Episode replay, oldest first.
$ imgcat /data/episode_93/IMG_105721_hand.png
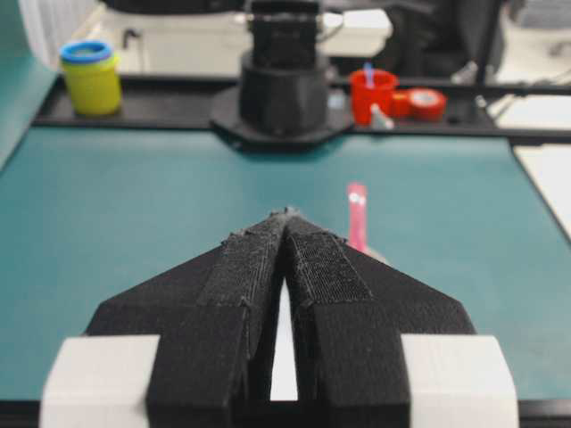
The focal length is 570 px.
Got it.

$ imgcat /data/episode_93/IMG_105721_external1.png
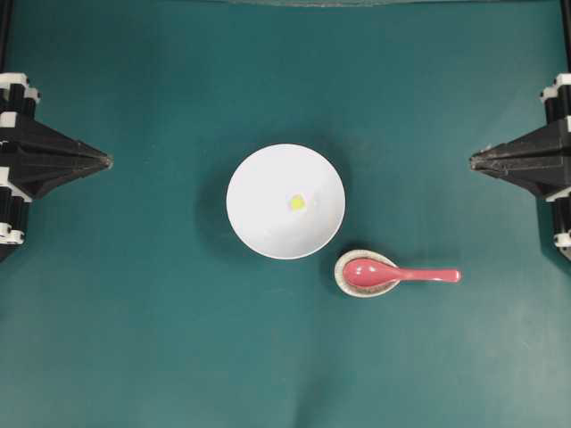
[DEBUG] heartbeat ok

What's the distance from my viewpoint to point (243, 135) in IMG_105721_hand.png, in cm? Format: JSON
{"estimate_cm": 71.1}
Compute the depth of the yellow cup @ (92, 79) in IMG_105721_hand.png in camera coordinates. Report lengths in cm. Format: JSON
{"estimate_cm": 75.2}
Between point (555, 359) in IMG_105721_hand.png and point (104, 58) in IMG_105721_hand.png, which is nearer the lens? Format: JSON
{"estimate": "point (555, 359) in IMG_105721_hand.png"}
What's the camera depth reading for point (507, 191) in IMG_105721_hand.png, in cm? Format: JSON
{"estimate_cm": 66.3}
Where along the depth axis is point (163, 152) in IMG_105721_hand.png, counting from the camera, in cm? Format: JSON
{"estimate_cm": 71.2}
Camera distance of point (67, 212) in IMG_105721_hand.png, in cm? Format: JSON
{"estimate_cm": 60.0}
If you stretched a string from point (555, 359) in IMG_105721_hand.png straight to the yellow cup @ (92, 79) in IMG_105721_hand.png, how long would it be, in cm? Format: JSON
{"estimate_cm": 62.8}
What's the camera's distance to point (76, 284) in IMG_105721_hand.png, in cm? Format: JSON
{"estimate_cm": 51.4}
